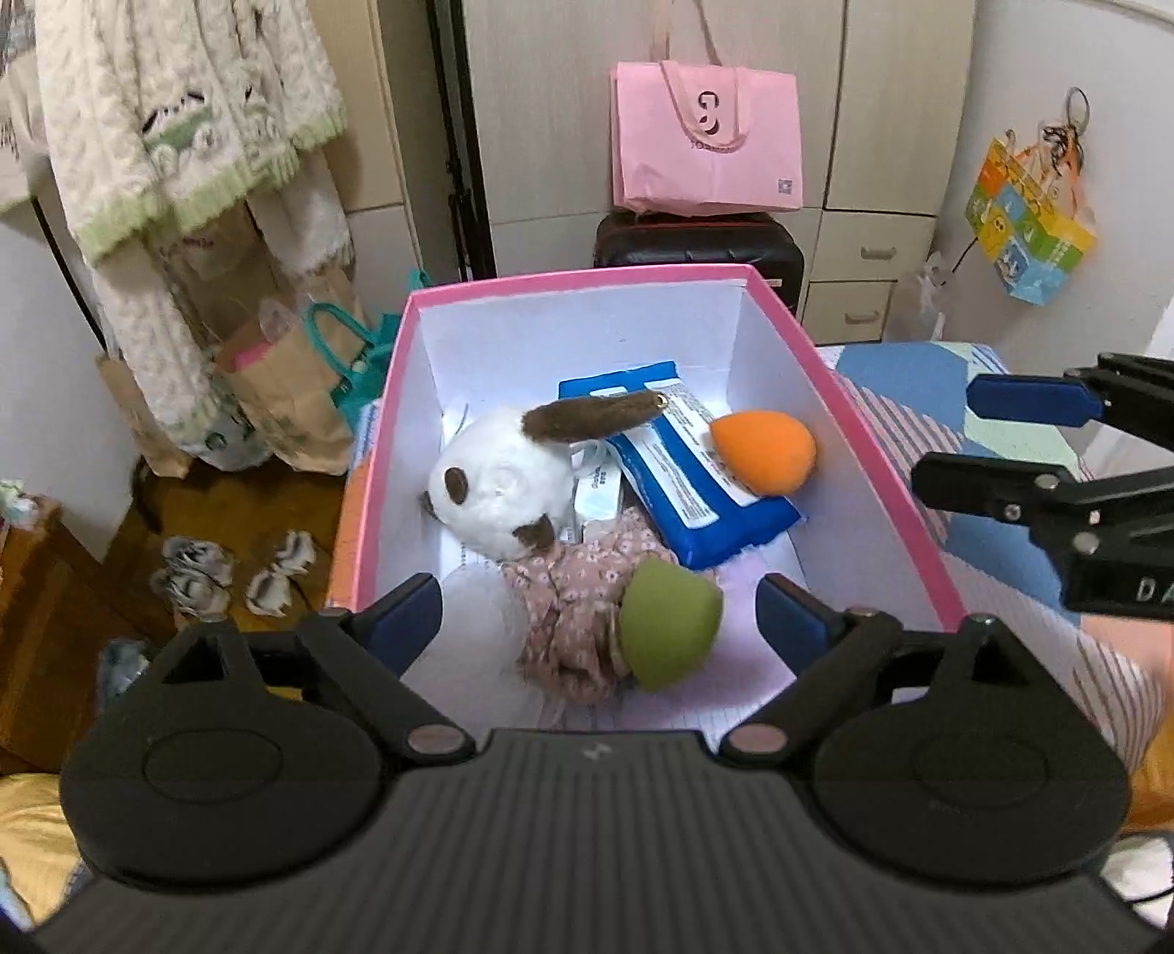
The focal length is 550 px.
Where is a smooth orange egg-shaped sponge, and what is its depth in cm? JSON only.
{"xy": [764, 448], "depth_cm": 25.2}
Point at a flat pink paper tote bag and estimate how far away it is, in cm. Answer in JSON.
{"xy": [705, 136], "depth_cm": 77.5}
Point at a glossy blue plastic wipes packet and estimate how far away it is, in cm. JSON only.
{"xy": [705, 470], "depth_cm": 27.1}
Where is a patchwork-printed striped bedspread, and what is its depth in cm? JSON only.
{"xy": [918, 397], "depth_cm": 38.7}
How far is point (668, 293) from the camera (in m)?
0.311
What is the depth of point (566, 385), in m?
0.299
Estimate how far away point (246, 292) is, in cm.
102.0
